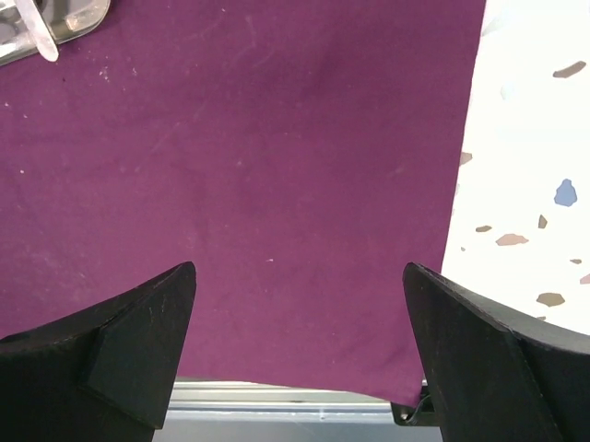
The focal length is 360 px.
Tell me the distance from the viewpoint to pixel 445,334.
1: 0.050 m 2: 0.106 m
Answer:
2
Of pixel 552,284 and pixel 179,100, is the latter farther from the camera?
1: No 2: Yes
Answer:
1
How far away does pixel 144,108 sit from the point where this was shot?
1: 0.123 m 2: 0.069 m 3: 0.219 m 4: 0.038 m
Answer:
3
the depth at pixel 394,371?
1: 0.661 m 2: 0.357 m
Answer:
2
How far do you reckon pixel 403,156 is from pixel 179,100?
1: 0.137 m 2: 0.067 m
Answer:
1
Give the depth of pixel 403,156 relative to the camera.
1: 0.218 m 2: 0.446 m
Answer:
1
